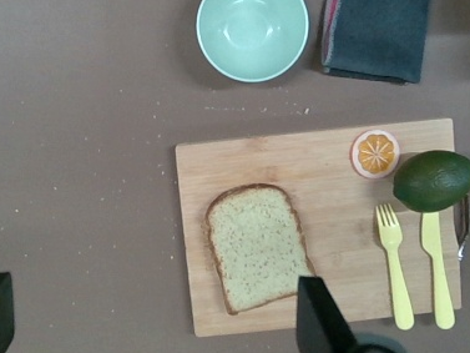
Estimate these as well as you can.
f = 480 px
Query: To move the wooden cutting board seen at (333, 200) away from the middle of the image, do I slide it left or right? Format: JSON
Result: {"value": "right"}
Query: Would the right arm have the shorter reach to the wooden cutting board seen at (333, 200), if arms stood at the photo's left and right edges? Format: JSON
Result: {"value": "yes"}
